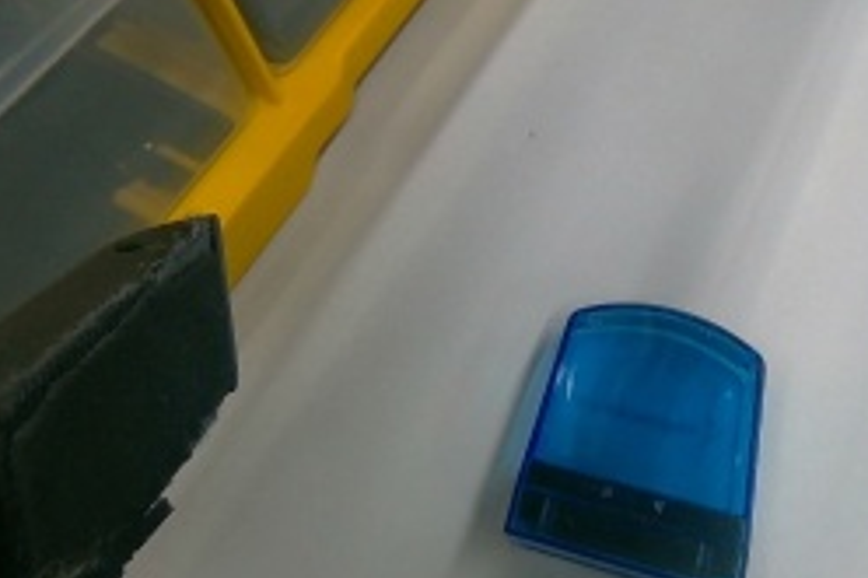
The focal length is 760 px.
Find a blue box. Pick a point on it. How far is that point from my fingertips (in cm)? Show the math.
Where the fingertips would meet: pixel (600, 243), depth ≈ 11.4 cm
Blue box: pixel (638, 446), depth ≈ 16.8 cm
Forward = object depth - fingertip depth = 16.8 - 11.4 = 5.4 cm
Right of the fingertips ≈ 1.3 cm
Down from the fingertips ≈ 4.9 cm
Total distance = sqrt(forward^2 + right^2 + down^2) = sqrt(5.4^2 + 1.3^2 + 4.9^2) = 7.4 cm
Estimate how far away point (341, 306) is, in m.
0.21
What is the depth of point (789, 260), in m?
0.21
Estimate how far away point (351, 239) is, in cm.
22.1
